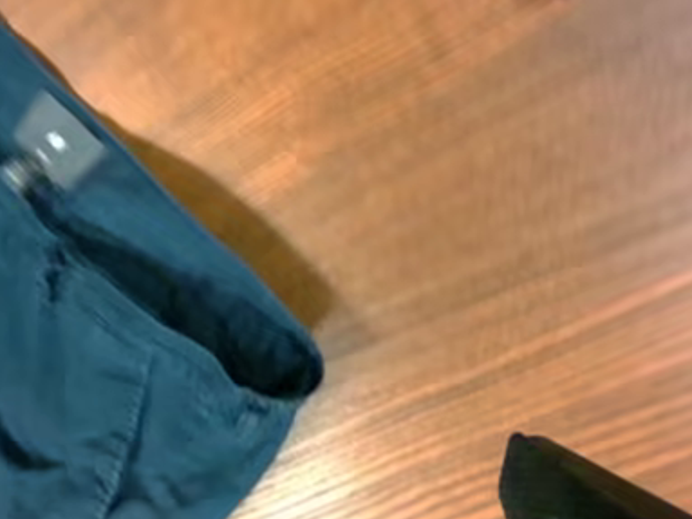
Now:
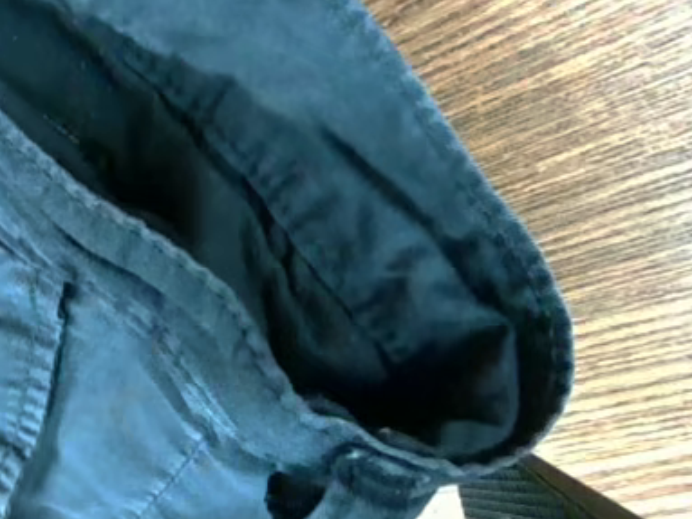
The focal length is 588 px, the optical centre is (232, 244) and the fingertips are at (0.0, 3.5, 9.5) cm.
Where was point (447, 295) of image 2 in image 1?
[287, 351]
